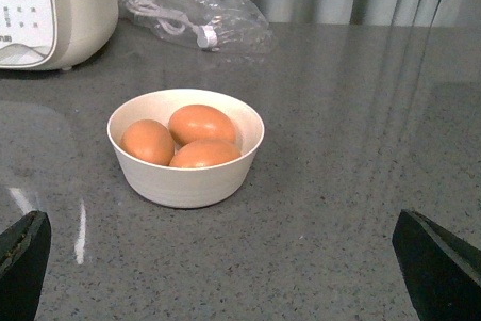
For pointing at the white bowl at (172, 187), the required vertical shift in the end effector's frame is down.
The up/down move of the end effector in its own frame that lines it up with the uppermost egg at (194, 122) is 4 inches down.
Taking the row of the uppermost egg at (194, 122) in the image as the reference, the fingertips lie below it.
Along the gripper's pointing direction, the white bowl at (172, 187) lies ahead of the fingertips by 6 inches.
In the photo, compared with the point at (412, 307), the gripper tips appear higher.
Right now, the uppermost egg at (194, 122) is 10 inches from the gripper tips.
